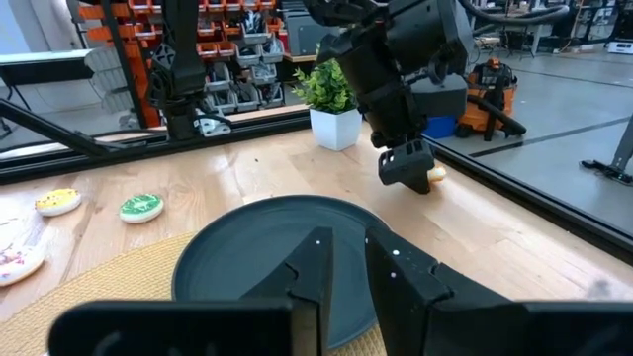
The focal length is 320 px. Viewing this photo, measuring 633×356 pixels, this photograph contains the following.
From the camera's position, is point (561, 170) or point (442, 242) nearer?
point (442, 242)

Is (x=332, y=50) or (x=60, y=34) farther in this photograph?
(x=60, y=34)

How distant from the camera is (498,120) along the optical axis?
8.267ft

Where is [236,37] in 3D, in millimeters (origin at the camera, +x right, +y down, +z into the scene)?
(-484, -855, 1910)

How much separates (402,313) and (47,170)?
0.61 metres

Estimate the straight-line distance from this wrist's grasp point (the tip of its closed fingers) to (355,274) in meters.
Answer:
0.18

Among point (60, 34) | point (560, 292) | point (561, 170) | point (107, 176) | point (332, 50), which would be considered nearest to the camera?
point (560, 292)

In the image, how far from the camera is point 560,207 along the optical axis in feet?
1.12

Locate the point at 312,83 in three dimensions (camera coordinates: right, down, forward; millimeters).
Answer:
(-8, -146, 487)

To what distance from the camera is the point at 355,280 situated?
0.27 meters

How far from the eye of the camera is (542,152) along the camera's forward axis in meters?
2.31

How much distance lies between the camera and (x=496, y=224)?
0.35 m

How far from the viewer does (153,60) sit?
513mm

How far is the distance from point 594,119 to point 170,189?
3.69m

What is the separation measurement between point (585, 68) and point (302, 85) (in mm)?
6019

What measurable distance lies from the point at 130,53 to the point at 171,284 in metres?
2.49

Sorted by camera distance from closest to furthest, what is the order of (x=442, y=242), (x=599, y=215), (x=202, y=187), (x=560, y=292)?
(x=560, y=292) < (x=442, y=242) < (x=202, y=187) < (x=599, y=215)

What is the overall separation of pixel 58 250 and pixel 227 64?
186.9 cm

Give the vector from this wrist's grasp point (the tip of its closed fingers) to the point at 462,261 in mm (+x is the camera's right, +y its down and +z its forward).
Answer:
(126, 59, 191)

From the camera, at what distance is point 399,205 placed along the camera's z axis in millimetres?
390

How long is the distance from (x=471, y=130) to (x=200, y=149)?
256.8 cm

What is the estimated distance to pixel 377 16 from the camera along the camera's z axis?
0.31 meters

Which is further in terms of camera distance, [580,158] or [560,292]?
[580,158]

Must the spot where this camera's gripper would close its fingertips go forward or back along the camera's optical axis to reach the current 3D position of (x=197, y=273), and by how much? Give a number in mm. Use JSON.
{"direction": "forward", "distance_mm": 177}

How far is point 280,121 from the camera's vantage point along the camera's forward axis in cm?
64.0

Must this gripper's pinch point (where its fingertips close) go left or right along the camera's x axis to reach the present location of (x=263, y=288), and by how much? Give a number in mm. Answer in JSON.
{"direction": "left", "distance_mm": 21}

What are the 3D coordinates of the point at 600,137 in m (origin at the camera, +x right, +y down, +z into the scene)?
(2.245, -0.331, 2.511)
